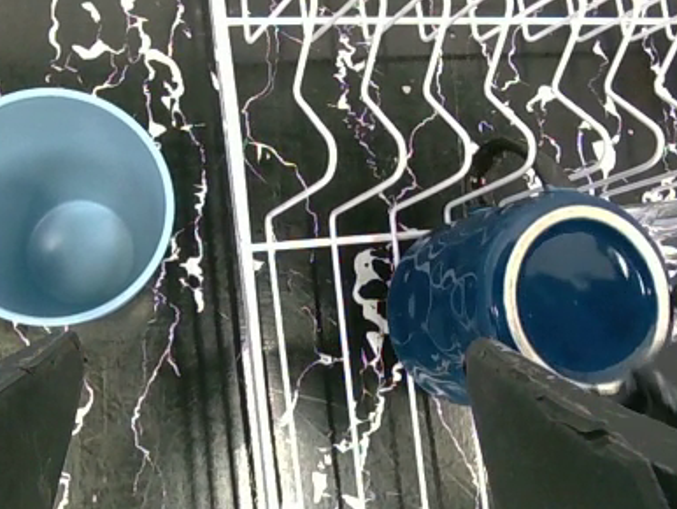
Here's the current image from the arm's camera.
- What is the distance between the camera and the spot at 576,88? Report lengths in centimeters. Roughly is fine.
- Maybe 40 cm.
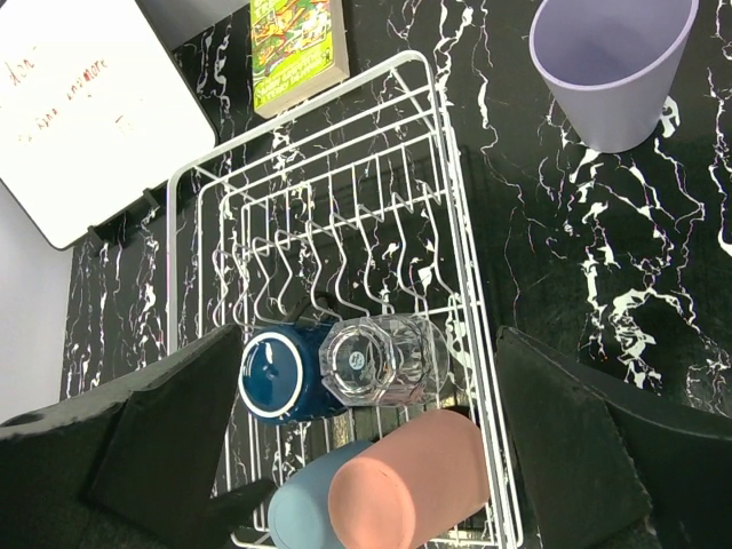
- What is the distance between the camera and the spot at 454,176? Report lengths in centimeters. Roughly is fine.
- Maybe 36 cm.
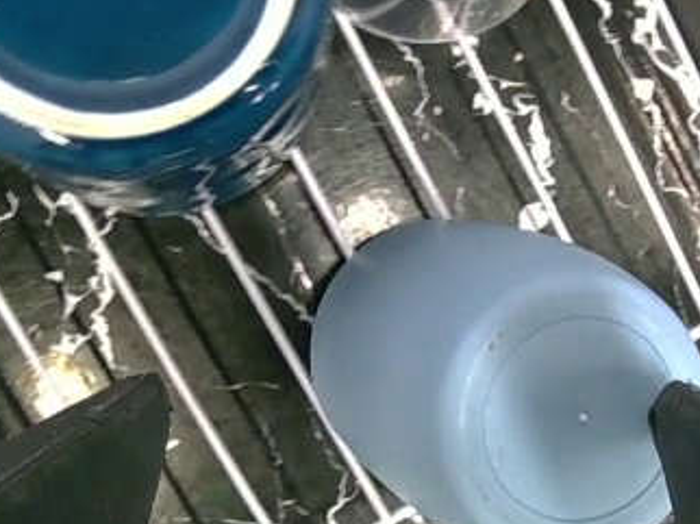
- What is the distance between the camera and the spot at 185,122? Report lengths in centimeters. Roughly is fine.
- Maybe 16 cm.
